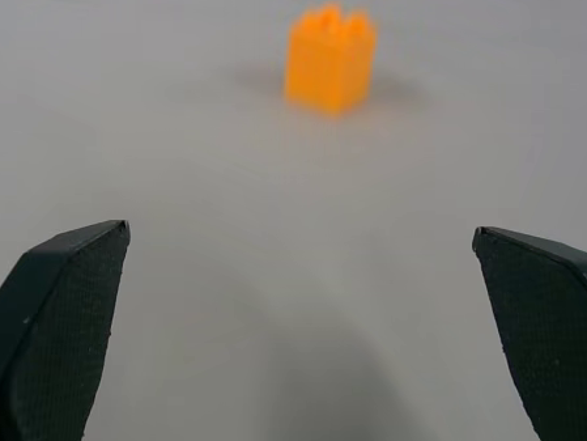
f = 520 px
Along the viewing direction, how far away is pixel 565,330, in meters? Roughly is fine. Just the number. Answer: 0.08
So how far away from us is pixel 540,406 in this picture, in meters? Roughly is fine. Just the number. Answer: 0.08
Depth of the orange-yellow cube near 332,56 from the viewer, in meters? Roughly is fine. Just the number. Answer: 0.23
